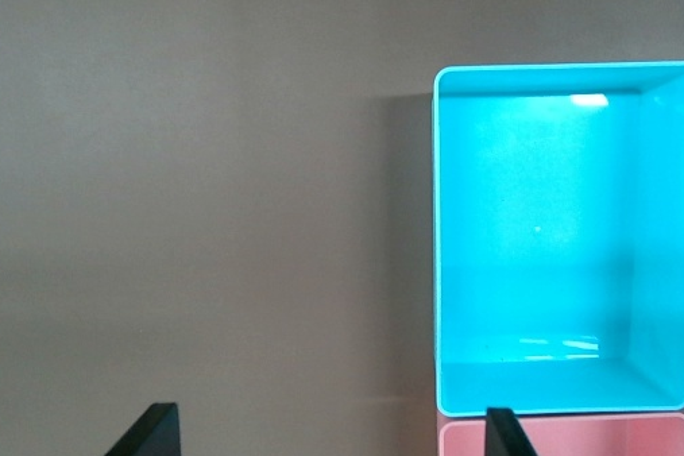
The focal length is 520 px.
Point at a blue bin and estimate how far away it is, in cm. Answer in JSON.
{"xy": [571, 166], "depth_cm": 55.3}
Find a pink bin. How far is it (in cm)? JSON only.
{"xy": [636, 455], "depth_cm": 57.2}
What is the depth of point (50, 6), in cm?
53.3
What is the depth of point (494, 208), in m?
0.56
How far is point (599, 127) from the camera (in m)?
0.55
